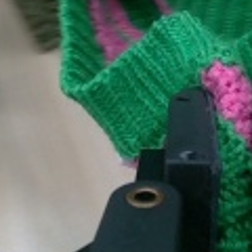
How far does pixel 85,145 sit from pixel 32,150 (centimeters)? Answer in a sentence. A string stretched from pixel 32,150 to pixel 85,145 would measure 4.0 centimeters.
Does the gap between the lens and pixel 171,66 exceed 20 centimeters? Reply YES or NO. NO
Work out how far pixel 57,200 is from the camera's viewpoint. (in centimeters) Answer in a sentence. In camera coordinates, pixel 57,200 has a depth of 29.9 centimeters.
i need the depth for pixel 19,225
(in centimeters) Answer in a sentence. From the lens, pixel 19,225 is about 29.6 centimeters away.
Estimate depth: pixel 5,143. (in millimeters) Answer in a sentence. The z-distance from the camera to pixel 5,143 is 345 millimeters.
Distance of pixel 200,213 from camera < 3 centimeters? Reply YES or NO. NO
